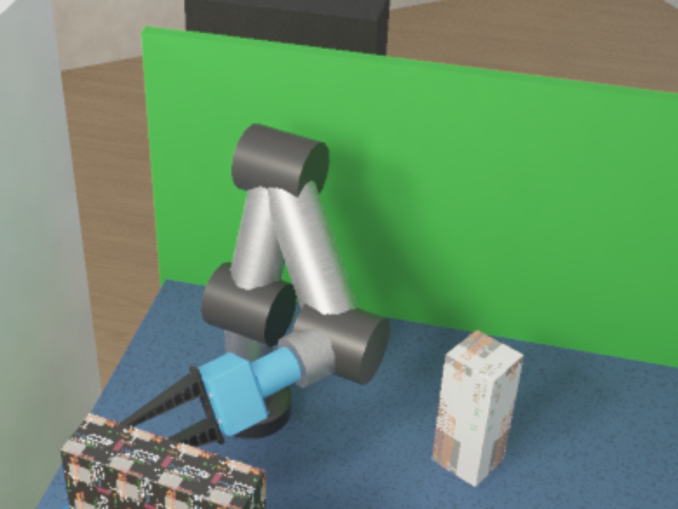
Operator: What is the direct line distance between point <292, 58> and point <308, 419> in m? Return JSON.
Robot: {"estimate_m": 0.50}
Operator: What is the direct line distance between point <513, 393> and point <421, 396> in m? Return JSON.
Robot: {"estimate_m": 0.21}
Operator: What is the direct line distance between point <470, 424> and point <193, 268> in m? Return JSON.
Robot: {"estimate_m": 0.57}
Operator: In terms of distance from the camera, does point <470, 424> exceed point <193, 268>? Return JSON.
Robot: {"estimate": false}
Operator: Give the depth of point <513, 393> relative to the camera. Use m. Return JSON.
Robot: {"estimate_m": 1.44}
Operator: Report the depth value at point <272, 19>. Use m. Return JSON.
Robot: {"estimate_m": 2.82}
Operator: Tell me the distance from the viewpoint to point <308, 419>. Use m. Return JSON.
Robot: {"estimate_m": 1.57}
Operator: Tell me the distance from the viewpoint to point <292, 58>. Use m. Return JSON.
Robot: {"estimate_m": 1.53}
